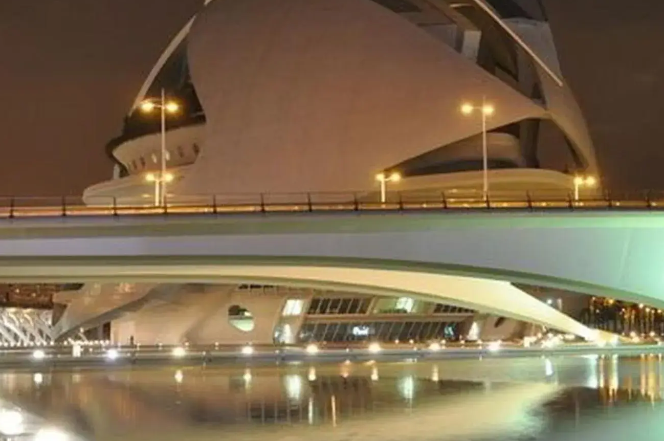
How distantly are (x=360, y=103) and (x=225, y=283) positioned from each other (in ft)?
41.9

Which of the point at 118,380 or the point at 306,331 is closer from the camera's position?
the point at 118,380

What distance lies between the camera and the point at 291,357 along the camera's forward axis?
55.1m

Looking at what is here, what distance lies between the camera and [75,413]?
81.6 ft

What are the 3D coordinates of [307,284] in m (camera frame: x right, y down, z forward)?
(-1.13, 2.97, 61.52)

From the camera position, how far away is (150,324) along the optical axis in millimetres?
75340

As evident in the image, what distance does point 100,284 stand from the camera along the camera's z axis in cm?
7722

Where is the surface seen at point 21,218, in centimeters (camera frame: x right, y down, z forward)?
(-1131, -7, 4910)

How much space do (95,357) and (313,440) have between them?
39.3m

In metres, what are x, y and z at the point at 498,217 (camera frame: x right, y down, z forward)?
(6.62, -0.11, 52.41)

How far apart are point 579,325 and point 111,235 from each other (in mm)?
26929

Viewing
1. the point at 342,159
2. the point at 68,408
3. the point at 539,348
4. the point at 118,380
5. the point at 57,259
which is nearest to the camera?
the point at 68,408

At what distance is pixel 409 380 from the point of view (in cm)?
3564

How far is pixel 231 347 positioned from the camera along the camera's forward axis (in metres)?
69.9

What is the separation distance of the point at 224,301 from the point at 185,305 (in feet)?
7.53

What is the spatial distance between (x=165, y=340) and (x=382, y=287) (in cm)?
1775

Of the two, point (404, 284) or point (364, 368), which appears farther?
point (404, 284)

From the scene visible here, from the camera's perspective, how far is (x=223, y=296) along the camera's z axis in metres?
72.2

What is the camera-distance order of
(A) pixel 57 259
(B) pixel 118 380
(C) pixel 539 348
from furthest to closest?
(C) pixel 539 348 > (A) pixel 57 259 > (B) pixel 118 380

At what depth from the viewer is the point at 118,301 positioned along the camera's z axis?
76992 millimetres

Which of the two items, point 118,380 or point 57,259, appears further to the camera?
point 57,259

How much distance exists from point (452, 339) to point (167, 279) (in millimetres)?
25162

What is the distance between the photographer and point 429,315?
7750 cm
